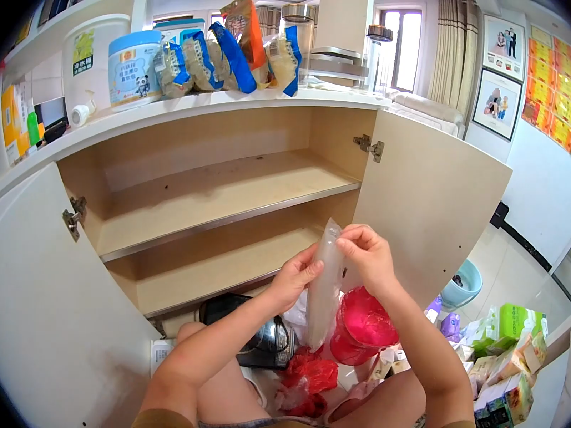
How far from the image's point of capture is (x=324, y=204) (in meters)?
0.942

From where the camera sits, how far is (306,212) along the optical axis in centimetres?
88.9

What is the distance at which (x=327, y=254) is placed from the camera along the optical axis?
0.339 meters

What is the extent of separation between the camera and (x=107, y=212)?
45.4 cm

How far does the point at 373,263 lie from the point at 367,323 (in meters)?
0.498

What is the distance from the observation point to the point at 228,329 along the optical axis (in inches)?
11.98

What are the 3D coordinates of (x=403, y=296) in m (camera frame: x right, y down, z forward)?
(0.166, 0.117, 0.264)

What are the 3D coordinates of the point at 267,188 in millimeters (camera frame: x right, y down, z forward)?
(-48, -67, 582)

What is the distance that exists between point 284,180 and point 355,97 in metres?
0.306

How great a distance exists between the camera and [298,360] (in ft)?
2.122

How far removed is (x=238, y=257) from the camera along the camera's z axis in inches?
28.12

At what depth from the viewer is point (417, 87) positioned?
6.196ft

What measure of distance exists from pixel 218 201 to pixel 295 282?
28.3cm

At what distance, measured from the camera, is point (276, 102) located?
36.6 centimetres

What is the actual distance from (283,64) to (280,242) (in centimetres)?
60.4

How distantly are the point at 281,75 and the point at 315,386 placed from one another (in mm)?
834

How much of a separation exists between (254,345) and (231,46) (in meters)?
0.818

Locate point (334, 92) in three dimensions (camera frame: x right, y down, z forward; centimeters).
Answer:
(9.8, -24.9, 39.3)
